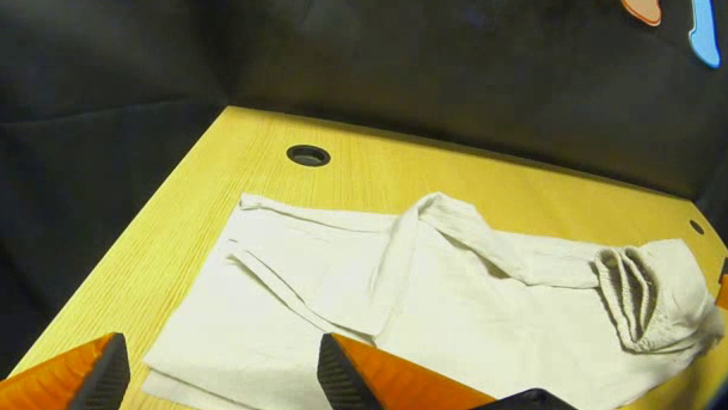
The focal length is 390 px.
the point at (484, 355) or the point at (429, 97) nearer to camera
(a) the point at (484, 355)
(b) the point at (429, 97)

a

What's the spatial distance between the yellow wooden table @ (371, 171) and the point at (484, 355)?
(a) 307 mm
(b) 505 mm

a

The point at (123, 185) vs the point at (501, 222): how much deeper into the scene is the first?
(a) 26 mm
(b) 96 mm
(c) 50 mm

b

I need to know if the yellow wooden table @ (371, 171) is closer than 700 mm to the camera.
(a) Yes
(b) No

a

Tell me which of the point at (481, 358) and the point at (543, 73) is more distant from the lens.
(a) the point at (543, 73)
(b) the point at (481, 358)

a

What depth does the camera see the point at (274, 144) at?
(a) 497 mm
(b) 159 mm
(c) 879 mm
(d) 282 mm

a

